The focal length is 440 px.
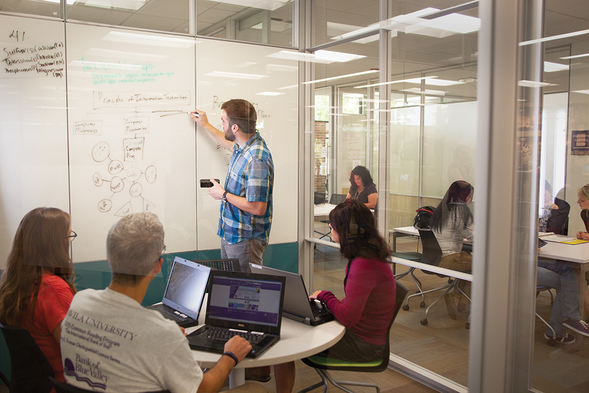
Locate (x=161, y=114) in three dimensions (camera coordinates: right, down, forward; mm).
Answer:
(-891, -547, 2959)

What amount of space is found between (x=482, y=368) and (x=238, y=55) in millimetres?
2675

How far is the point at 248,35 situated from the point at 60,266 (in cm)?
211

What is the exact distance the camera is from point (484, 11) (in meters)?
2.55

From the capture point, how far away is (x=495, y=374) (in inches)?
101

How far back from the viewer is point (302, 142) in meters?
3.69

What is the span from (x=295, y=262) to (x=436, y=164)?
1.46 meters

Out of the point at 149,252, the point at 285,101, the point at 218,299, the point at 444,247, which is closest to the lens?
the point at 149,252

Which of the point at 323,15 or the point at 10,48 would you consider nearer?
the point at 10,48

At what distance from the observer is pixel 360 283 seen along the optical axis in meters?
2.30

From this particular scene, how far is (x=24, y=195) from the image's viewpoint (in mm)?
2467

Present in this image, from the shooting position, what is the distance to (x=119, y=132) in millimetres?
2762

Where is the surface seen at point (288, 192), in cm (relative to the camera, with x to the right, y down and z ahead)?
(-5, -3, 363)

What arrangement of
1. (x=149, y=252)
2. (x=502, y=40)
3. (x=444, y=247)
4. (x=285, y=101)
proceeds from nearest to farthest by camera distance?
(x=149, y=252), (x=502, y=40), (x=444, y=247), (x=285, y=101)

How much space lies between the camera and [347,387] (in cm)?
271

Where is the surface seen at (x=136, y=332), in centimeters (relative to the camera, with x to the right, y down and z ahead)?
(-51, 44, 145)

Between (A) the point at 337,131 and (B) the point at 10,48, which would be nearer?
(B) the point at 10,48

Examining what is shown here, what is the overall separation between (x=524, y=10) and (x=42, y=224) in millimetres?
2812

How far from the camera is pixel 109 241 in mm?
1749

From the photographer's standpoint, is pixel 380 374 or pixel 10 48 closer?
pixel 10 48

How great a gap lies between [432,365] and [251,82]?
8.03 ft

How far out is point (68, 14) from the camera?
2.59m

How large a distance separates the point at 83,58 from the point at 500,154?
249cm
